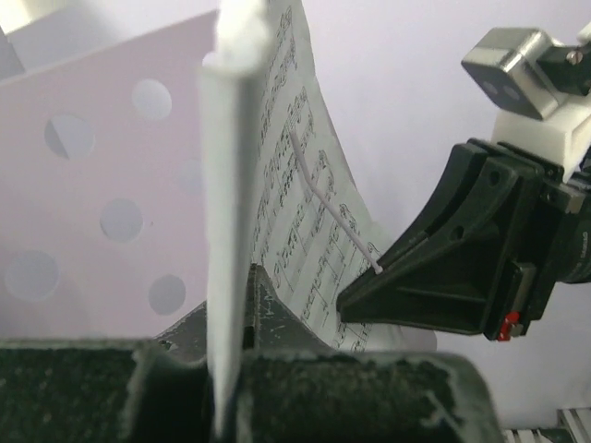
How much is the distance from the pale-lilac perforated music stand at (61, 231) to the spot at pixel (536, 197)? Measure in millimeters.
That's roughly 224 mm.
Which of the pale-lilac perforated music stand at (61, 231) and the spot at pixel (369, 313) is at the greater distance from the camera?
Looks like the spot at pixel (369, 313).
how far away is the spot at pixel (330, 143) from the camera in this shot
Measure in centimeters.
Approximately 24.5 cm.
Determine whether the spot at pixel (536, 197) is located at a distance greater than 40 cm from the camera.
no
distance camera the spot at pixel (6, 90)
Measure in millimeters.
Somewhere near 154 mm.
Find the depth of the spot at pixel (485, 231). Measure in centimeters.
Somewhere near 21.0 cm.
